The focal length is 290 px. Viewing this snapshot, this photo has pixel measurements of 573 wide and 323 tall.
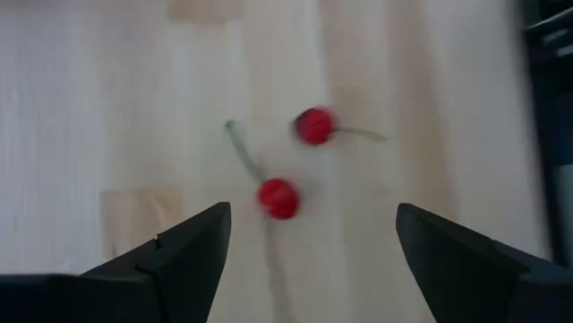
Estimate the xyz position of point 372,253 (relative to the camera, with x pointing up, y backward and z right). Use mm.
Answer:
(-55, -179, 52)

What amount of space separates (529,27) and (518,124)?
0.210 ft

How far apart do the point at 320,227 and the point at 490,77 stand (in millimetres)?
154

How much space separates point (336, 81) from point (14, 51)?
17.8 centimetres

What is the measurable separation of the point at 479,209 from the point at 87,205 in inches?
9.36

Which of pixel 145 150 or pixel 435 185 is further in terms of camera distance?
pixel 435 185

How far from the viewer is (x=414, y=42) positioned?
7.38 inches

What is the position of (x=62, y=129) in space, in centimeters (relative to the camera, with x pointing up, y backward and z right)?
(1.9, -15.6, -12.3)

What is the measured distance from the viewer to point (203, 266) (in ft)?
0.262

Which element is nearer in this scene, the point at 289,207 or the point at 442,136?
the point at 289,207

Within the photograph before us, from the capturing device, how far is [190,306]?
0.073 meters

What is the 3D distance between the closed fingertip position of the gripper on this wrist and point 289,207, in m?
0.045

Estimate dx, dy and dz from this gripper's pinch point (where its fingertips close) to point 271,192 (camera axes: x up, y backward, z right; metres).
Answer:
(0.004, -0.046, -0.019)

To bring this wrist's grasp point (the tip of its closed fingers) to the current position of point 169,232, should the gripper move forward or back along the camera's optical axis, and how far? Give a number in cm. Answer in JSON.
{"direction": "back", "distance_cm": 3.1}

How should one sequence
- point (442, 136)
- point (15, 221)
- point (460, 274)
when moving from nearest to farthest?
point (460, 274), point (15, 221), point (442, 136)

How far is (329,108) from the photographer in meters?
0.178

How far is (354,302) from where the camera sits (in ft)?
0.578

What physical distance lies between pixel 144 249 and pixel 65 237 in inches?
4.83

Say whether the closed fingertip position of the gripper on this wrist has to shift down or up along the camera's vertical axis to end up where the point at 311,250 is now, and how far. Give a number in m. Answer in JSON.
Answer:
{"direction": "down", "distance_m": 0.032}

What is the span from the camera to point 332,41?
0.180 metres

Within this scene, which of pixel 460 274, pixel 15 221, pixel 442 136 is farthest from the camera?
pixel 442 136

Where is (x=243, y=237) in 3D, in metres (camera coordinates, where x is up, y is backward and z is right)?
(-0.042, -0.167, -0.026)

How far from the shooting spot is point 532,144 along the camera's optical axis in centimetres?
19.6

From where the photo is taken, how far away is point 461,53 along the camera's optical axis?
192 millimetres

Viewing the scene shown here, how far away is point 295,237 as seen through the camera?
0.564 ft
